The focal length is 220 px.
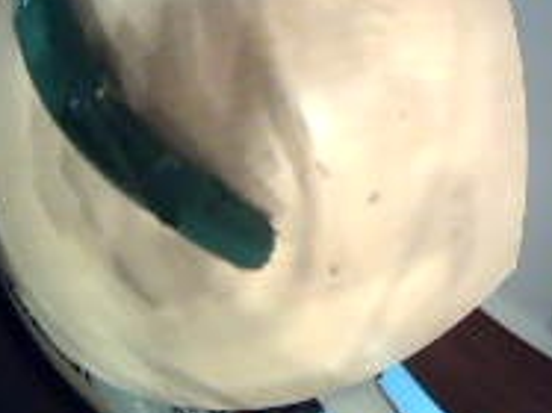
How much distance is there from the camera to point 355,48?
0.096 m

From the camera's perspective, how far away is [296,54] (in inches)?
3.89

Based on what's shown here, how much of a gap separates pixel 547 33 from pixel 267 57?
18.00 inches

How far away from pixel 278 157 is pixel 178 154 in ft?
0.177

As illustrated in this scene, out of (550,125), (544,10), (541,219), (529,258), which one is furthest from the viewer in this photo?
(529,258)

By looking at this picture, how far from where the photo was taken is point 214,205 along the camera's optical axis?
0.363ft

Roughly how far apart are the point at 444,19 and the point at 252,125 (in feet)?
0.501

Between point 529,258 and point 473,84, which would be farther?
point 529,258

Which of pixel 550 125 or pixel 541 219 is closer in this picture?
pixel 550 125

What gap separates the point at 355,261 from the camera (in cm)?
16.7

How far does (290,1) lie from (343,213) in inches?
5.24

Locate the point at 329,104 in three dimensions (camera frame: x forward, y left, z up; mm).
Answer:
(112, -27, 55)

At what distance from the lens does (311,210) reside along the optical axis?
0.143m

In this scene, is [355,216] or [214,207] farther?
[355,216]

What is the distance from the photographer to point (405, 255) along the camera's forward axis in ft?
0.568

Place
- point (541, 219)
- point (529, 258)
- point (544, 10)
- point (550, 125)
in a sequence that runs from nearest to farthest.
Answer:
point (544, 10)
point (550, 125)
point (541, 219)
point (529, 258)

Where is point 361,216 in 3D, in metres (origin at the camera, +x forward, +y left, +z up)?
(0.149, -0.056, -0.009)

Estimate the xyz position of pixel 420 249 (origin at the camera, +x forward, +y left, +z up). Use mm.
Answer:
(173, -117, -46)

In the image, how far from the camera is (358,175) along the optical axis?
0.134 meters

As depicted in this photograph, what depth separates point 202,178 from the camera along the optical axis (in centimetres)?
11.4

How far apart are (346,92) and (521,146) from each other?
22.5 cm

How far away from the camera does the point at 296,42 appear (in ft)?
0.314

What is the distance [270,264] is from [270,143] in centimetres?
8.2
